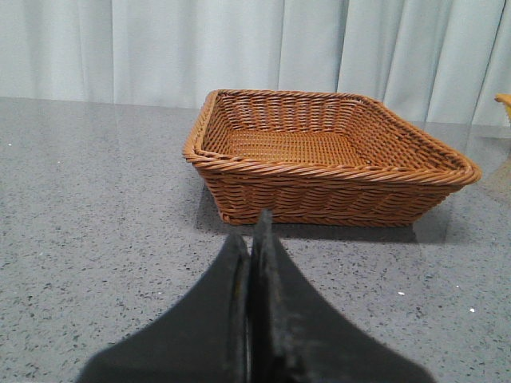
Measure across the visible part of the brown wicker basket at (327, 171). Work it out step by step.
True size ≈ 23.8 cm
Edge pixels: (183, 156), (471, 160)
Apparent size = √((471 - 183)² + (160 - 156)²) = 288 px
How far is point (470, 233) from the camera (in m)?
0.350
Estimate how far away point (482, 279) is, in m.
0.284
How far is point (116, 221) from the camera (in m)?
0.332
